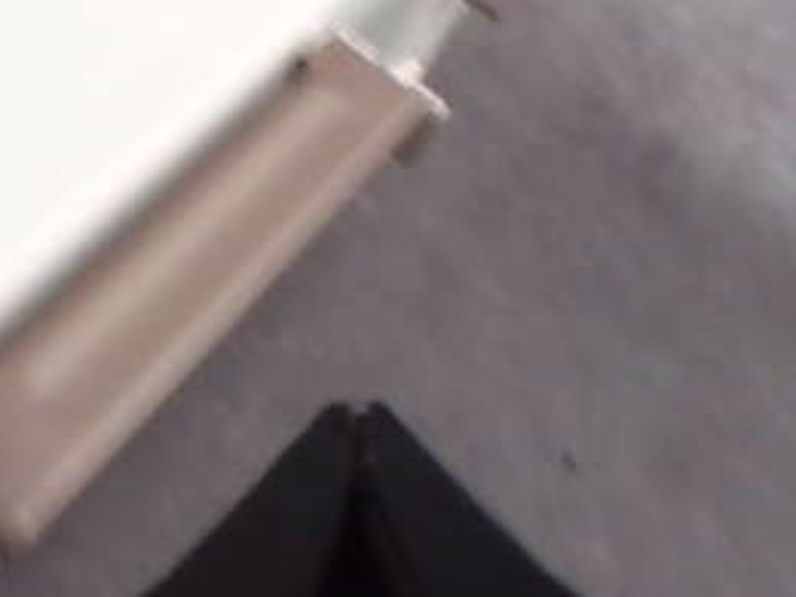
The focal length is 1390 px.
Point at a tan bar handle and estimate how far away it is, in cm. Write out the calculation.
Location: (172, 301)
Opposite edges: (119, 234), (221, 336)
Apparent size = sqrt((221 - 119)**2 + (336 - 234)**2) = 144 px
True size ~ 2.7 cm
Distance from the camera = focal length * true size / apparent size = 1390 * 2.7 / 144 = 26.1 cm
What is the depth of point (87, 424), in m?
0.231
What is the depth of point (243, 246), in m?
0.267
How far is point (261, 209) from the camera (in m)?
0.274
